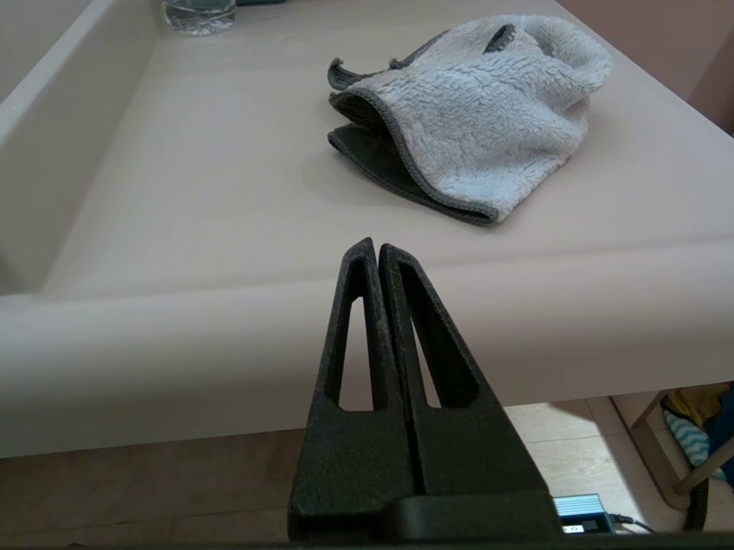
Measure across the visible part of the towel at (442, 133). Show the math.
Actual size: about 13.4 cm
Edge pixels: (350, 159), (597, 90)
Size in the image = sqrt((597 - 350)^2 + (159 - 90)^2) = 256 px
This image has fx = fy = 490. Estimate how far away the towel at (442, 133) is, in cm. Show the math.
Depth = focal length * actual size / size in the image = 490 * 13.4 / 256 = 25.6 cm
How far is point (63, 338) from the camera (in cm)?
20.3
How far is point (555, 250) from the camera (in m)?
0.226
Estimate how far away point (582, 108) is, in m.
0.266
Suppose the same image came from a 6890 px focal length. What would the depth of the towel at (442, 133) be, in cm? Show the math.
Depth = focal length * actual size / size in the image = 6890 * 13.4 / 256 = 360.6 cm
